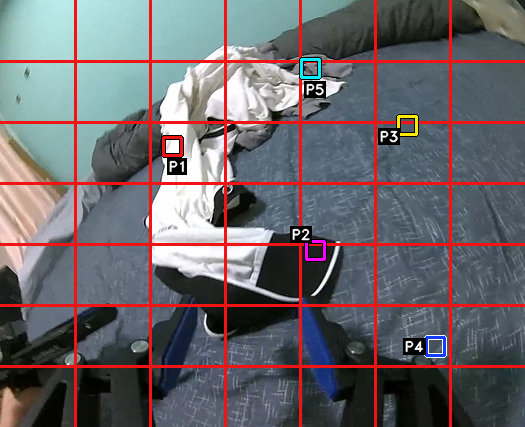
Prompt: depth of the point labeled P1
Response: 39.7 cm.

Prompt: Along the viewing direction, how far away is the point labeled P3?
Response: 26.3 cm.

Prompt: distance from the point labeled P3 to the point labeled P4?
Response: 26.9 cm.

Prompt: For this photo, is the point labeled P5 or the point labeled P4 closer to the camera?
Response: The point labeled P4.

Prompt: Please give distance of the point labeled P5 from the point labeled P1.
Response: 38.4 cm.

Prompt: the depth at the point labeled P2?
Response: 18.4 cm.

